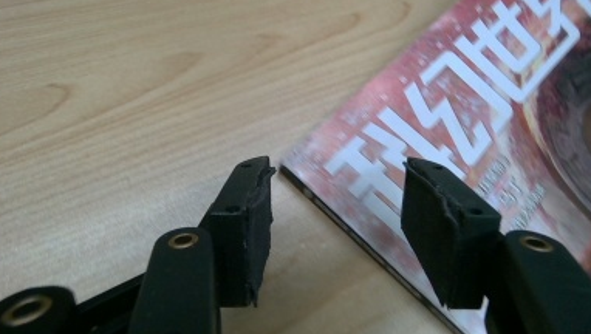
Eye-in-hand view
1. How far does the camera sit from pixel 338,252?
4.5 inches.
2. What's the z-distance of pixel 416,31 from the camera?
6.7 inches.
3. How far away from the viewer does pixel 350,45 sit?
6.3 inches.
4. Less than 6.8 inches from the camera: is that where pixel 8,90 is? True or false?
True.
